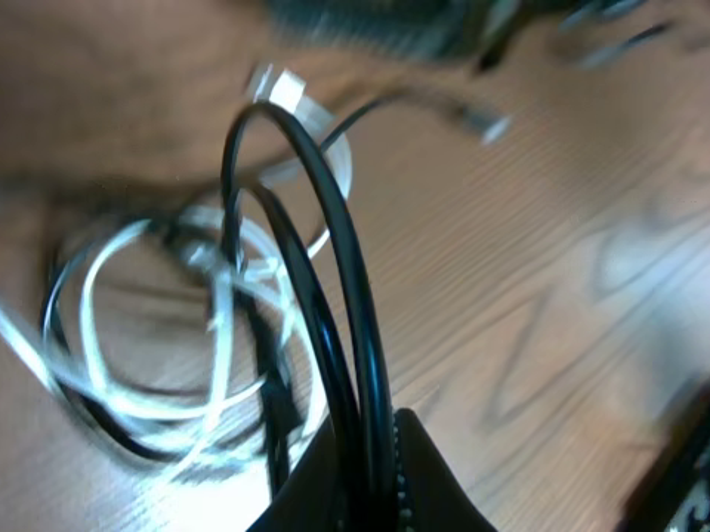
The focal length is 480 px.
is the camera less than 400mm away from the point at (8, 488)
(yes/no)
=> Yes.
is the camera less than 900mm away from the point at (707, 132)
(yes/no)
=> Yes.
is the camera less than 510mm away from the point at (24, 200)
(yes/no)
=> Yes.
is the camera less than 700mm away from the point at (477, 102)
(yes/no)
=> Yes.
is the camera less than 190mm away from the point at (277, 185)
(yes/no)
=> No.
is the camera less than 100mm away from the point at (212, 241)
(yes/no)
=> No.
